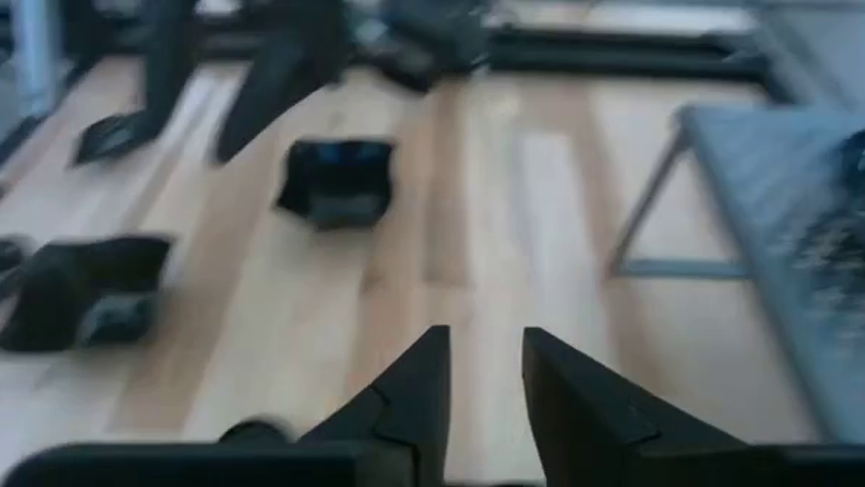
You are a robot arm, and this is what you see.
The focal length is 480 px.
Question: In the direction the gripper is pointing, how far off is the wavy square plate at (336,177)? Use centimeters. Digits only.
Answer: 28.4

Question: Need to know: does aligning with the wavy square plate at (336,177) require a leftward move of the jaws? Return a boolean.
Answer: True

